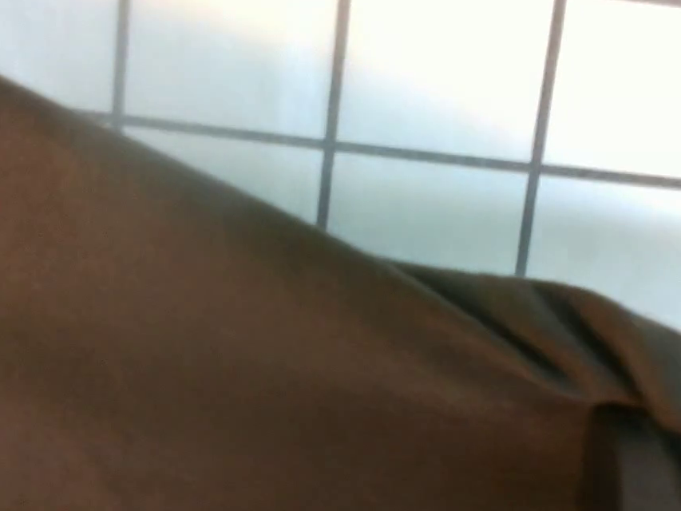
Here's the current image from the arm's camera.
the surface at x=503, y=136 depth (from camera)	186 millimeters
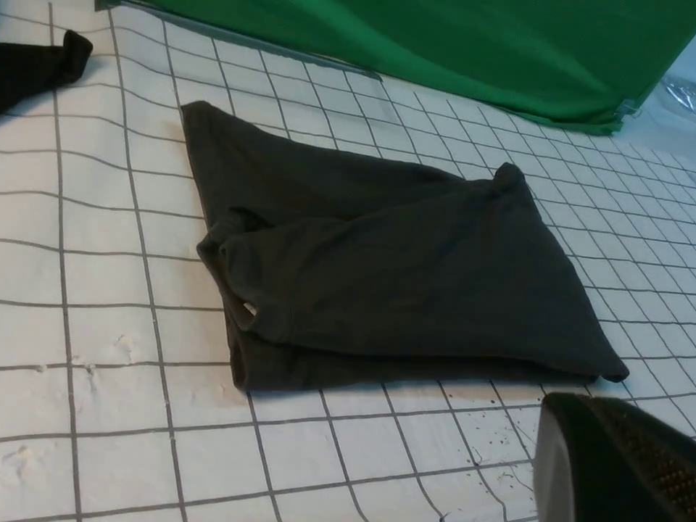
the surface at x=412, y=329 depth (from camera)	414 millimeters
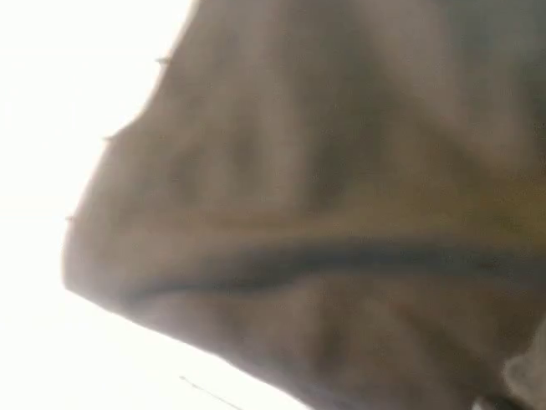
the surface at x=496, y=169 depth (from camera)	254 millimeters
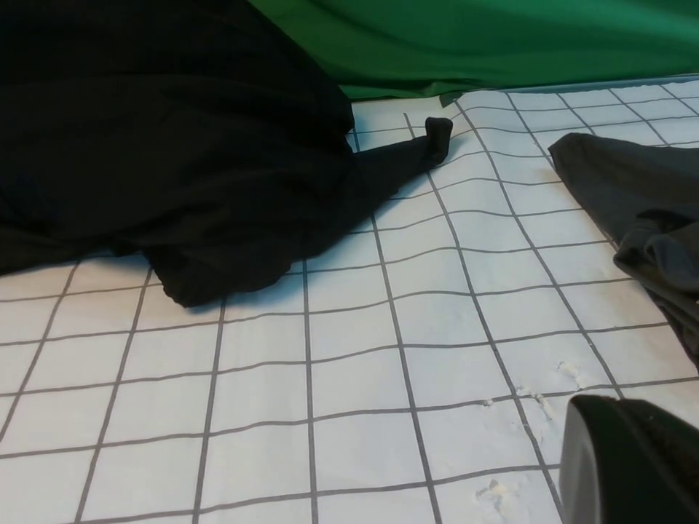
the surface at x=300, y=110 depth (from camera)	426 millimeters
